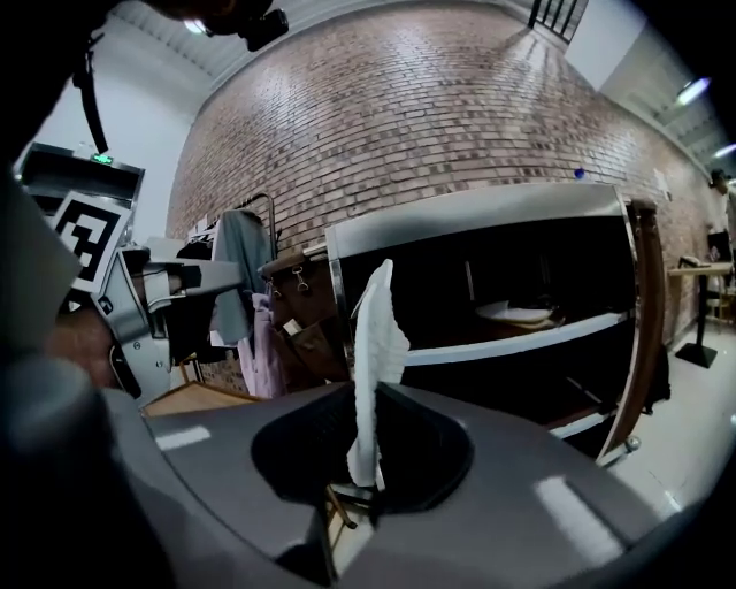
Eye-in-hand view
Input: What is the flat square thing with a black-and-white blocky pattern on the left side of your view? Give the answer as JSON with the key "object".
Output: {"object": "fiducial marker"}
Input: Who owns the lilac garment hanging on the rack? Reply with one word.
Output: Unknown
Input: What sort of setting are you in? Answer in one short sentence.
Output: I am in an indoor room with a brick wall and a pale, shiny floor.
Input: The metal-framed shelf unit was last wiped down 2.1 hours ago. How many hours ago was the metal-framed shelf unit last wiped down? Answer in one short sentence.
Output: It was last wiped down 2.1 hours ago.
Input: Relative to the camera, is the shelf at x=519, y=337 nearer than pixel x=500, y=313? (yes/no)
Output: yes
